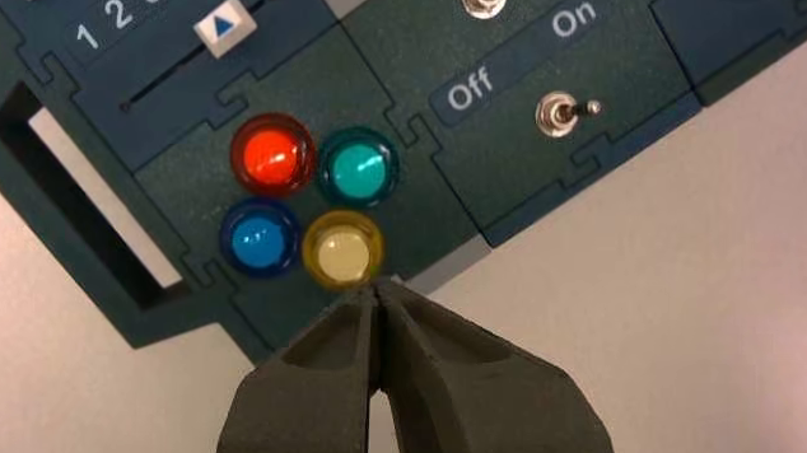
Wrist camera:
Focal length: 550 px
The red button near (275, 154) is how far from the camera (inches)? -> Around 8.0 inches.
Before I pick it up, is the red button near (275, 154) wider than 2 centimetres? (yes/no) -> Yes.
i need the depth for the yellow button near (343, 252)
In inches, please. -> Around 8.3 inches.
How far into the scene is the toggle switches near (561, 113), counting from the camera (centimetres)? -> Around 20.6 centimetres.
